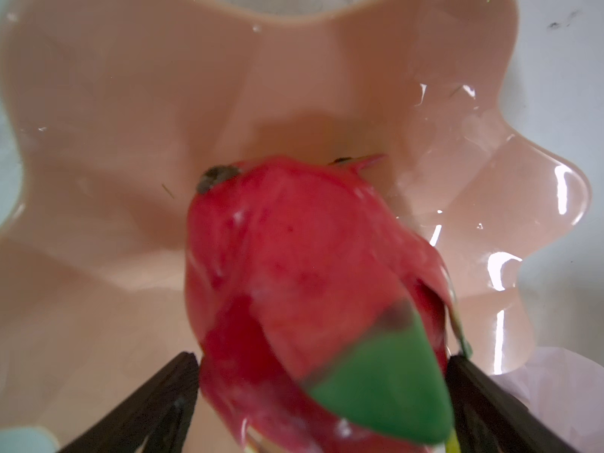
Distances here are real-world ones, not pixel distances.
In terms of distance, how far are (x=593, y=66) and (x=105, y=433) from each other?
0.977ft

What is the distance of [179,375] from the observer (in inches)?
3.46

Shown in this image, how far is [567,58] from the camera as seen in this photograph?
0.15 m

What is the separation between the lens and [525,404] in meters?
0.17

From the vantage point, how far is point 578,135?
0.17 m

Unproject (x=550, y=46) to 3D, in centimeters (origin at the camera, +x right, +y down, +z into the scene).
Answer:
(15.1, -10.3, 14.1)

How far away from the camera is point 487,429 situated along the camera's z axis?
0.225 feet

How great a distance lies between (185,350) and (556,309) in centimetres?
36.6

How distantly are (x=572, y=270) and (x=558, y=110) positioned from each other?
0.17m

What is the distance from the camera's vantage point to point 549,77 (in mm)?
149

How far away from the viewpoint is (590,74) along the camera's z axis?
156mm

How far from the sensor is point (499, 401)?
0.216ft

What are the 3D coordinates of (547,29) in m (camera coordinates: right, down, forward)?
(0.145, -0.109, 0.137)

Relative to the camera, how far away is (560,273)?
23.2 cm

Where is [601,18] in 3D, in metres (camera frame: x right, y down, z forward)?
(0.187, -0.122, 0.142)

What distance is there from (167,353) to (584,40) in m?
0.31
